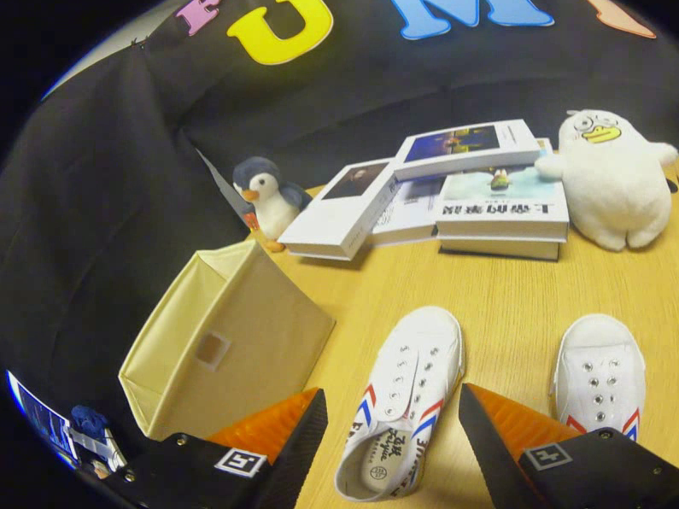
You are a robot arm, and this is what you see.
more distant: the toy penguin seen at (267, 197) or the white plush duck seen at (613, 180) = the toy penguin
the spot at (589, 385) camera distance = 4.9 inches
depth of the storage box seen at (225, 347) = 9.8 inches
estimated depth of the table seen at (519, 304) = 10.2 inches
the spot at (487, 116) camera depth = 19.6 inches
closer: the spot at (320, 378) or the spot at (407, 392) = the spot at (407, 392)
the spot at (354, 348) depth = 13.4 inches
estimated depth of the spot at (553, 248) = 10.3 inches
